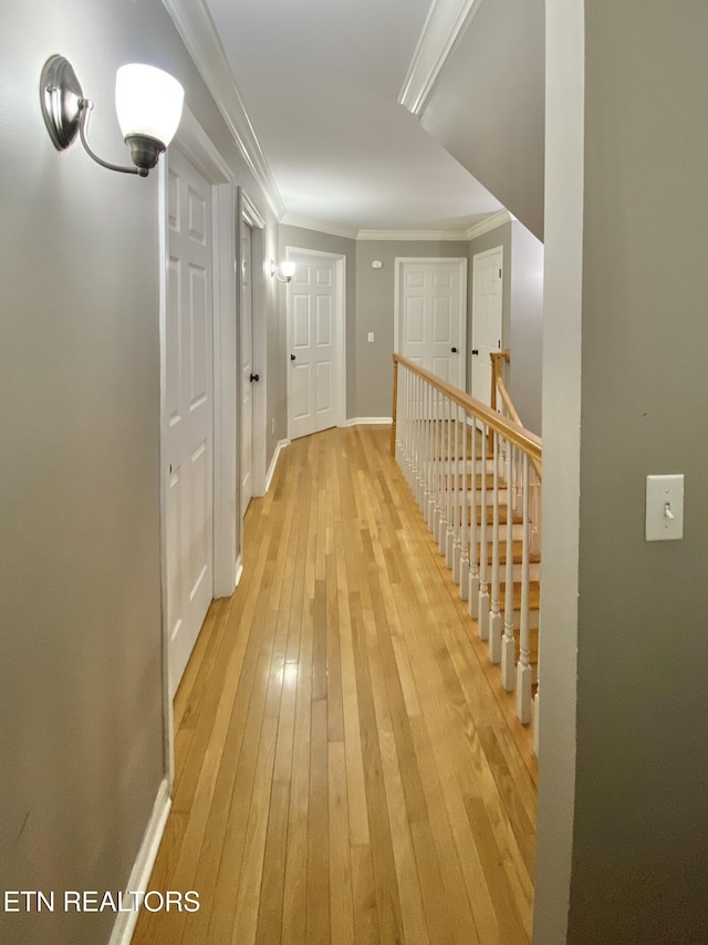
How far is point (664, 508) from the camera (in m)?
1.067
